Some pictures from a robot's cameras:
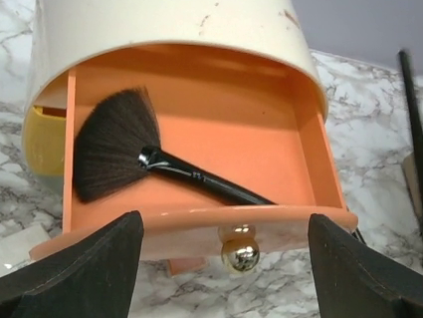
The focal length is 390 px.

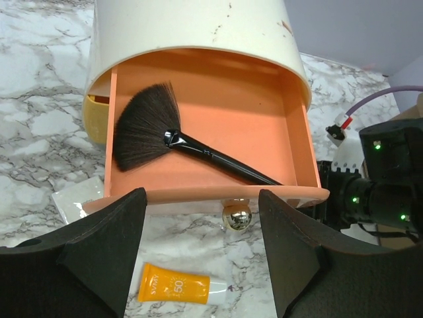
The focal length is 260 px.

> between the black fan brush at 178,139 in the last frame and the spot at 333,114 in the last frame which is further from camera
the spot at 333,114 in the last frame
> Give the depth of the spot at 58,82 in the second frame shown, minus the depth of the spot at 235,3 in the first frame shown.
13.1 centimeters
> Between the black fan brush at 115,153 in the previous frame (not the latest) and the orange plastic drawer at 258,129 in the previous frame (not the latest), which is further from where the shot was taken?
the orange plastic drawer
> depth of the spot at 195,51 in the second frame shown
26.3 centimeters
